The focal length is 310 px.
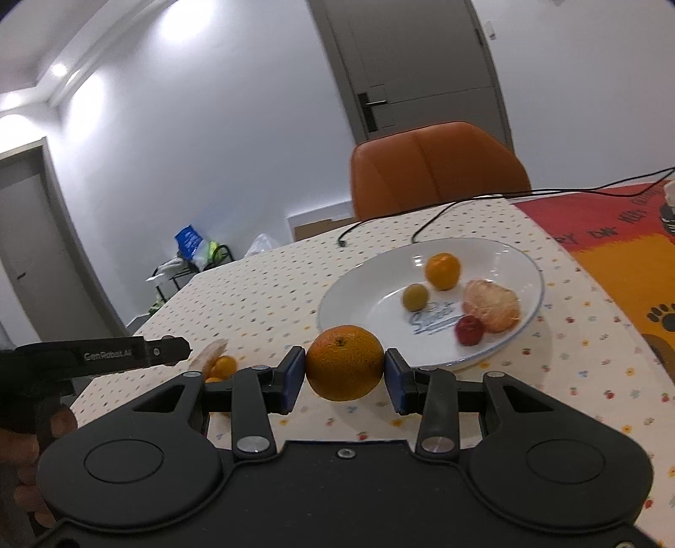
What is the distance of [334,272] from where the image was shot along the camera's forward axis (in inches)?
17.78

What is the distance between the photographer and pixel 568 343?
0.661 ft

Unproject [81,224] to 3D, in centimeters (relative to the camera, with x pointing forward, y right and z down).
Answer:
(196.1, -228.3, -46.4)

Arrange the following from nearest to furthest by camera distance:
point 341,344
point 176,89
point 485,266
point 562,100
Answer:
1. point 341,344
2. point 485,266
3. point 562,100
4. point 176,89

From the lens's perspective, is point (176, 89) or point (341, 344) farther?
point (176, 89)

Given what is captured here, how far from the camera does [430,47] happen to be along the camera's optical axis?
4.292ft

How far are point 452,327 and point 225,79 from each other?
1.908 m

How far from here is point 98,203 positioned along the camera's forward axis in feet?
6.375

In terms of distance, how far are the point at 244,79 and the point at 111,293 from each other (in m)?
2.108

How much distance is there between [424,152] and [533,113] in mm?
885

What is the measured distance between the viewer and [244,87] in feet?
4.956

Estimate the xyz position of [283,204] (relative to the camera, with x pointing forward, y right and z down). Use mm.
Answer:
(1822, -379, -445)

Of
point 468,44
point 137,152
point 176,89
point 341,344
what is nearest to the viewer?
point 341,344

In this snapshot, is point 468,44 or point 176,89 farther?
point 176,89

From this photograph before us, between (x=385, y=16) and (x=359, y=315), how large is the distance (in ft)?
5.713

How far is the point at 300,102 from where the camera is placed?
1.538 m

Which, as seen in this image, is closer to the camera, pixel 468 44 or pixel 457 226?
pixel 457 226

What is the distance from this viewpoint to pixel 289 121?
159.6 centimetres

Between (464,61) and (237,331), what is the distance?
1732 mm

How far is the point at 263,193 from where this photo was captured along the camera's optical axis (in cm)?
180.5

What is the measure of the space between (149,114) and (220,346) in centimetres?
212.3

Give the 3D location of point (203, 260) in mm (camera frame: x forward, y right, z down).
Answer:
(1836, -899, -114)

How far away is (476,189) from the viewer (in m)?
0.721
